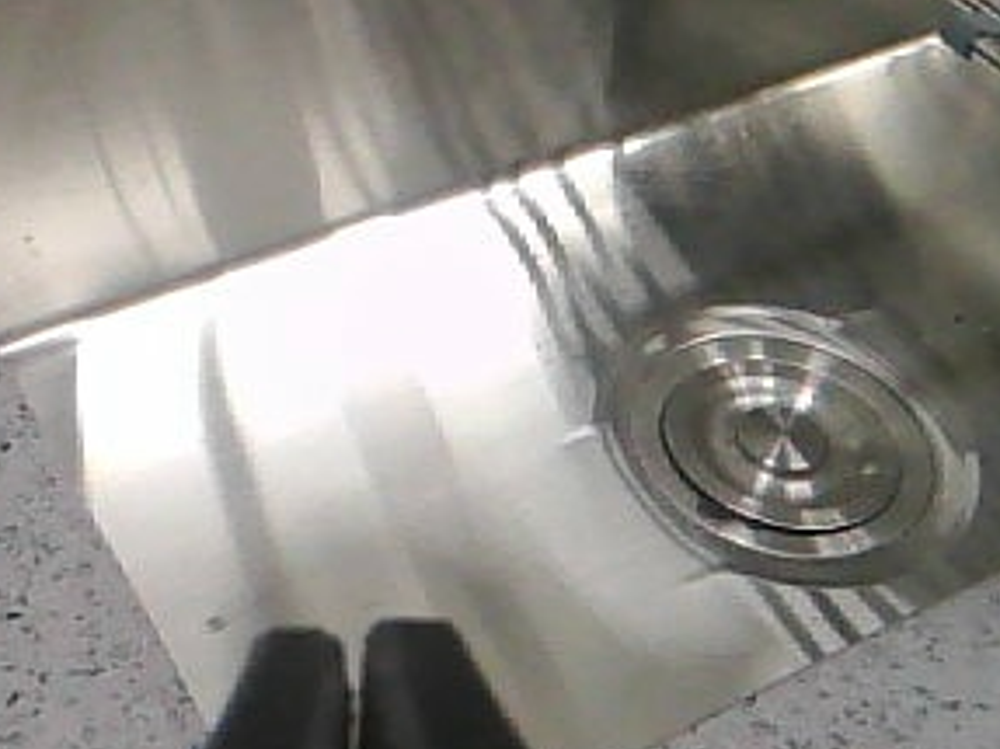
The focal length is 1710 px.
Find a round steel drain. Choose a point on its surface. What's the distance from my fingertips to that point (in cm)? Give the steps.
Where the fingertips would meet: pixel (358, 734), depth ≈ 12.0 cm
Round steel drain: pixel (771, 437), depth ≈ 63.4 cm
Forward = object depth − fingertip depth = 63.4 − 12.0 = 51.4 cm
Right of the fingertips ≈ 15.4 cm
Down from the fingertips ≈ 1.8 cm
Distance = √(forward² + right² + down²) = √(51.4² + 15.4² + 1.8²) = 53.7 cm
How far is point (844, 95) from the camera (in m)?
0.709
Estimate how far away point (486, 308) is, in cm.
66.6
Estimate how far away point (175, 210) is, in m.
0.642
